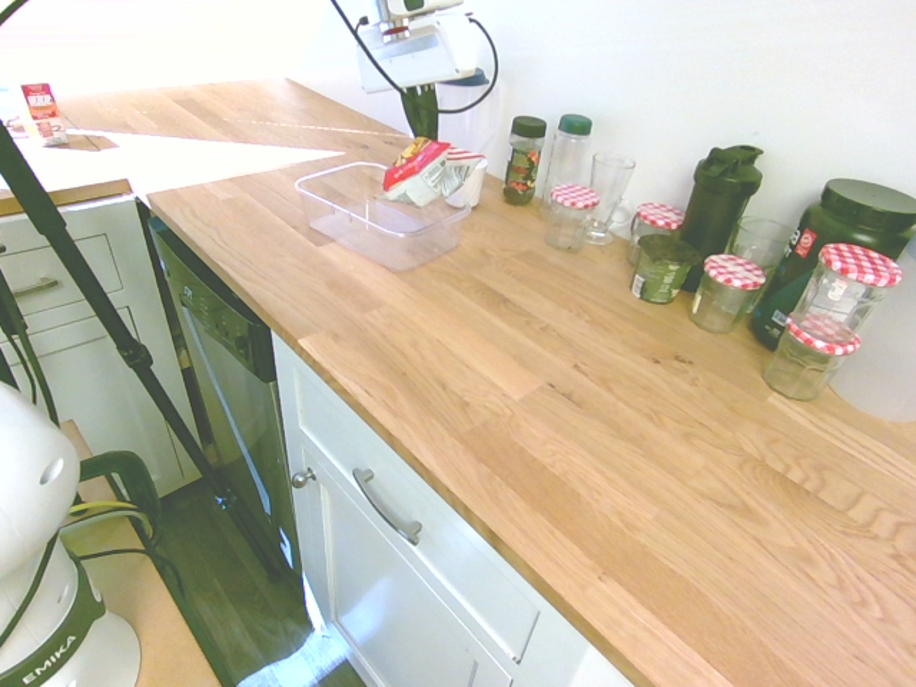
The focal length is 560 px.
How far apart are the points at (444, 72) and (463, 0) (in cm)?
8.3
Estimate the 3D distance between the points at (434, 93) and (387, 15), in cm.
10.9
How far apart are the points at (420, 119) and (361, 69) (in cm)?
11.9
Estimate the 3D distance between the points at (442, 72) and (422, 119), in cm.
8.2
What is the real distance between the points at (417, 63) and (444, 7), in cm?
7.8
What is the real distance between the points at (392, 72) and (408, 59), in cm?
3.8
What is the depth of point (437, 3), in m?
0.645
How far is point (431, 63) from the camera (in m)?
0.698
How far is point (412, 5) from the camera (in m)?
0.658
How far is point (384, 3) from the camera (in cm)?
67.5
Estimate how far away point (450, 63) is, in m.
0.677
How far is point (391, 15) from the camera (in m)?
0.679
